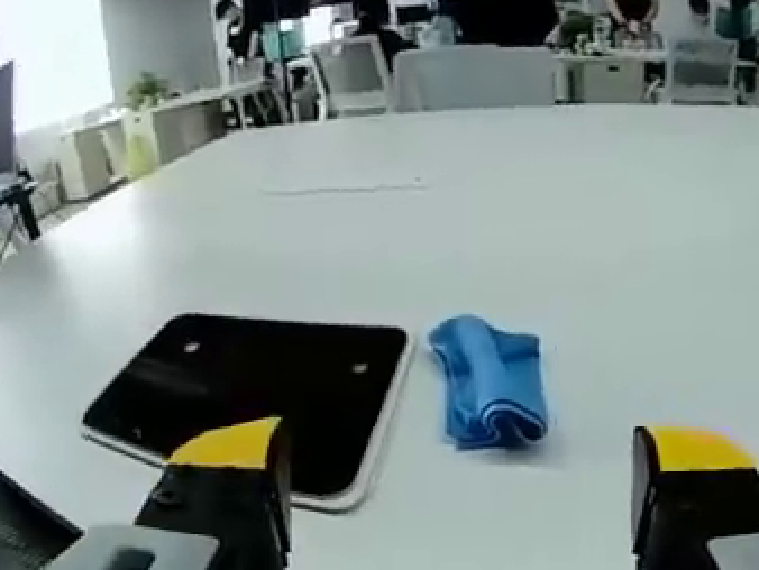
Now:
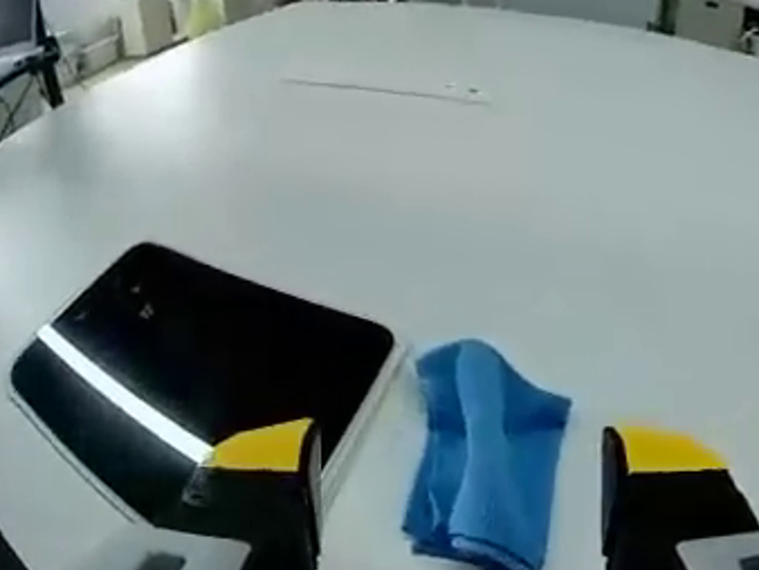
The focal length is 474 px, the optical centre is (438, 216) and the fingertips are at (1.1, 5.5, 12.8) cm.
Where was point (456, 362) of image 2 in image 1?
[456, 329]
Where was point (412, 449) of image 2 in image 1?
[438, 394]
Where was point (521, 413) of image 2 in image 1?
[508, 351]
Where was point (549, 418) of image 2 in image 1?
[527, 351]
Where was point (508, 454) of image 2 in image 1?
[507, 373]
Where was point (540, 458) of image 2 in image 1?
[528, 374]
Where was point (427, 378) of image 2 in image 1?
[439, 343]
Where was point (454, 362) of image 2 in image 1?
[455, 330]
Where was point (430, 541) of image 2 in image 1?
[466, 437]
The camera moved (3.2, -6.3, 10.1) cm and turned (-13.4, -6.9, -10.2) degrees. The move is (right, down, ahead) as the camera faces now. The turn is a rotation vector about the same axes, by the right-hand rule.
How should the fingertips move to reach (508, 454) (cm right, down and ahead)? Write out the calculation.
Match in image 1: (507, 373)
Lens distortion: too large to triangulate
Estimated depth ≈ 16.6 cm
Right of the camera ≈ 2.7 cm
Down from the camera ≈ 9.2 cm
From the fingertips = (right, down, depth) - fingertips = (2.7, 9.2, 16.6) - (1.1, 5.5, 12.8) = (1.6, 3.7, 3.8) cm
Would the fingertips close on that exact spot? no
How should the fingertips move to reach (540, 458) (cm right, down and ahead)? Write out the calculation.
Match in image 1: (528, 374)
Lens distortion: too large to triangulate
Estimated depth ≈ 17.0 cm
Right of the camera ≈ 4.1 cm
Down from the camera ≈ 9.8 cm
From the fingertips = (right, down, depth) - fingertips = (4.1, 9.8, 17.0) - (1.1, 5.5, 12.8) = (3.0, 4.3, 4.2) cm
Would the fingertips close on that exact spot? no
